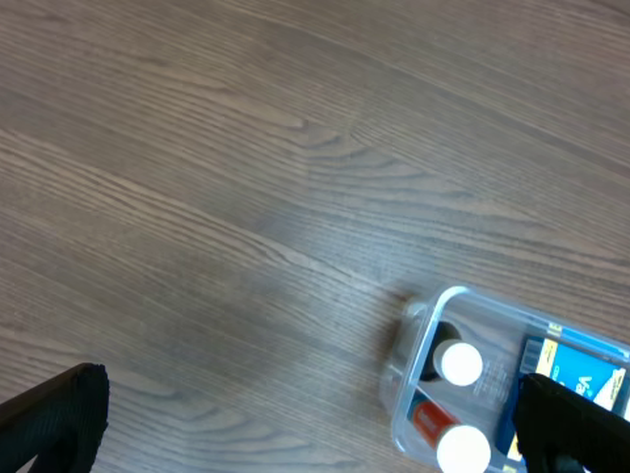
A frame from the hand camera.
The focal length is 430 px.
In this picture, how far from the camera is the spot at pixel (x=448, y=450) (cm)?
The depth is 27.0 cm.
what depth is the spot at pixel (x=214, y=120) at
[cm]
The camera is 41.5 cm from the spot at pixel (x=214, y=120).
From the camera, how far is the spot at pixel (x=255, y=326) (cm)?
40.0 cm.
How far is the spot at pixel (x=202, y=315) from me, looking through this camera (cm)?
I'd estimate 39.7 cm.
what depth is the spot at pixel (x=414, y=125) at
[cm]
Approximately 43.4 cm.
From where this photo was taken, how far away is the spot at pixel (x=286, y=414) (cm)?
Close to 39.5 cm.
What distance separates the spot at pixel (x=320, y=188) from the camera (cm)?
41.8 cm, roughly.
